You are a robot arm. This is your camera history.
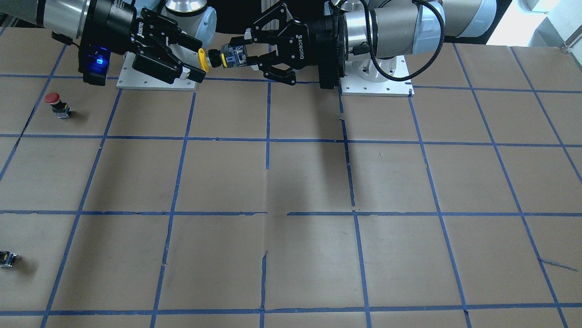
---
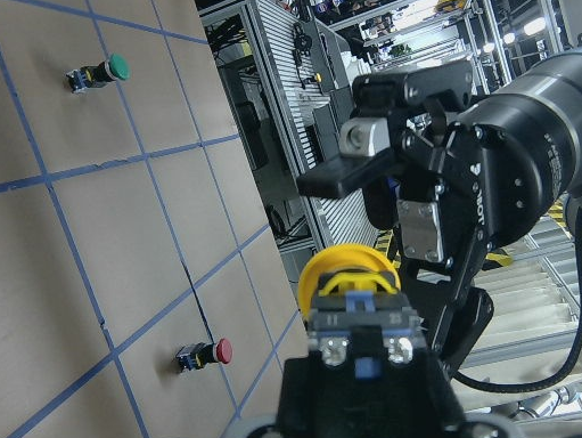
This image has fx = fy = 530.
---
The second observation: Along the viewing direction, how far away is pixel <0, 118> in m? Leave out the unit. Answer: 0.624
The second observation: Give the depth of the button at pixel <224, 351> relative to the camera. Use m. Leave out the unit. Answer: 0.817
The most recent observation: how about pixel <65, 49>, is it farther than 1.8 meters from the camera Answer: nope
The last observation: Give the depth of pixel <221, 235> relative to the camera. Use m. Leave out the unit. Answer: 1.094
